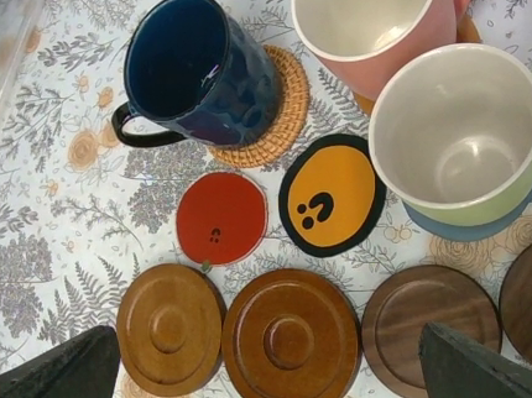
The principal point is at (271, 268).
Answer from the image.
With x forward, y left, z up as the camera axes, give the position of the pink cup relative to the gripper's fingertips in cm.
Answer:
(20.2, -7.0, 18.6)
